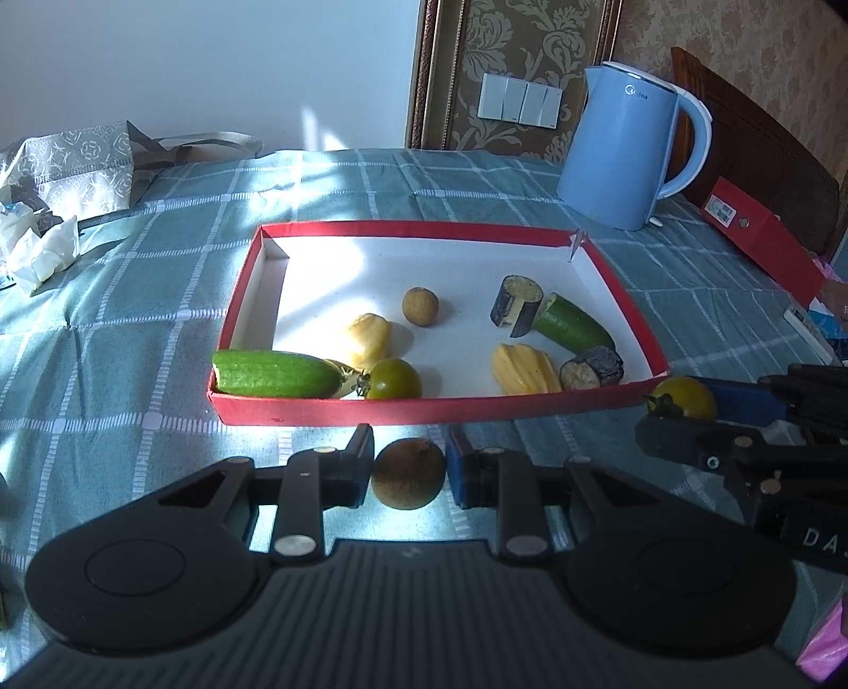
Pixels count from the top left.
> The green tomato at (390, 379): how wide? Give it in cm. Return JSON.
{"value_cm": 2.3}
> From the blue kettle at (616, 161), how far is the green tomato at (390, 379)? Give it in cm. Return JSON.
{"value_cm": 45.5}
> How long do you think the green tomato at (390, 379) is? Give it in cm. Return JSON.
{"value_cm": 3.5}
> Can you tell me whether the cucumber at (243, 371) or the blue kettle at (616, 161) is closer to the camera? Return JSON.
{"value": "cucumber"}
